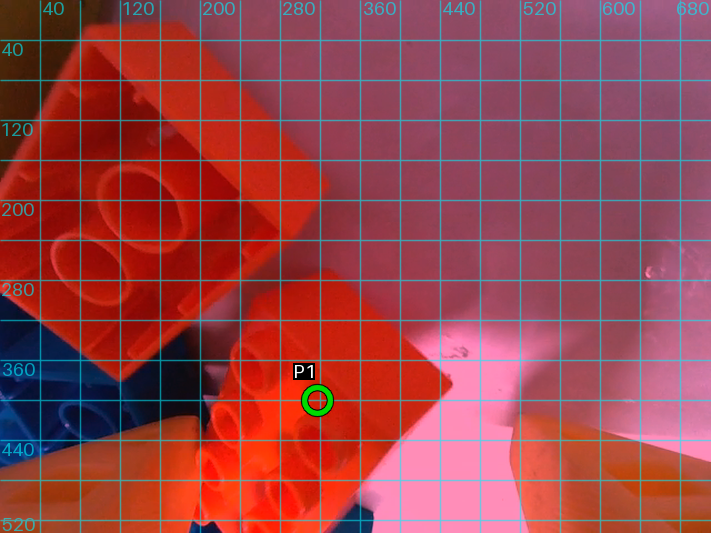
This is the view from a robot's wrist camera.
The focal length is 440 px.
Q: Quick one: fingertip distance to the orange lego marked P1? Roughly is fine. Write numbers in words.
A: Twenty-eight millimetres.
